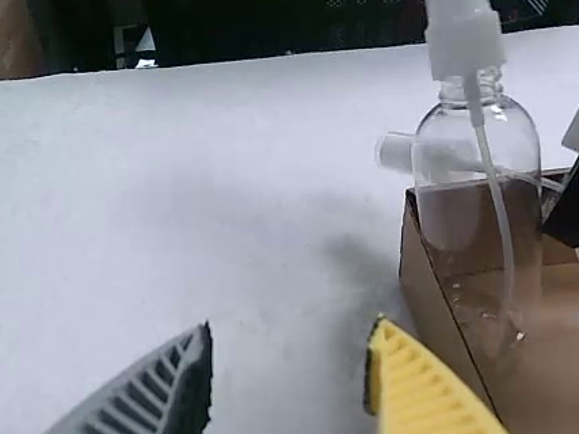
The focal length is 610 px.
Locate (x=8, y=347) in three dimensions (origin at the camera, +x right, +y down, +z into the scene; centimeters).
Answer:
(-12.6, 5.9, 27.0)

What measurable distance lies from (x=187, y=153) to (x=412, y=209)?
0.578ft

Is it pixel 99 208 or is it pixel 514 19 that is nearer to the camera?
pixel 99 208

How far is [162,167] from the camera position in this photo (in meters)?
0.373

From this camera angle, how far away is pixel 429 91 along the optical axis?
421 millimetres

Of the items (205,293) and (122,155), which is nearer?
(205,293)

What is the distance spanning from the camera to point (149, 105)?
43.4 cm

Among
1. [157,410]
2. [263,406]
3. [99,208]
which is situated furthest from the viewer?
[99,208]

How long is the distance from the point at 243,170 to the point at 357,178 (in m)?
0.068

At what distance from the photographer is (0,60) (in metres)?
1.324

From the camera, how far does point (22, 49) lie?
141.1 cm

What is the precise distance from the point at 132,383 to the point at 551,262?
243 millimetres

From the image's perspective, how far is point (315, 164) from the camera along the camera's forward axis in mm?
366

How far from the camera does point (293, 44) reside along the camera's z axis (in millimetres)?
713

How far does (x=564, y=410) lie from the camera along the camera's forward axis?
23.9 cm

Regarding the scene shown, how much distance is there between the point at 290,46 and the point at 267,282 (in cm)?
48.2

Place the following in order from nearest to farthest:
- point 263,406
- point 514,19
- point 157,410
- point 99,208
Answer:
point 157,410
point 263,406
point 99,208
point 514,19

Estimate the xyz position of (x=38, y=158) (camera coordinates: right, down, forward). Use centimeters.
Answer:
(-16.2, -3.8, 38.8)

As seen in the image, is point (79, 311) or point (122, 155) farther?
point (122, 155)

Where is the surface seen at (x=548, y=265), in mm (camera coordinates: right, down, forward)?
(122, 23, 296)

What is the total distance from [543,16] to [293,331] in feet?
1.891

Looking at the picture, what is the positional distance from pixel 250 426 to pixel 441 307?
8.6 centimetres

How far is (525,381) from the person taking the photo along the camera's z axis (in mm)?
249
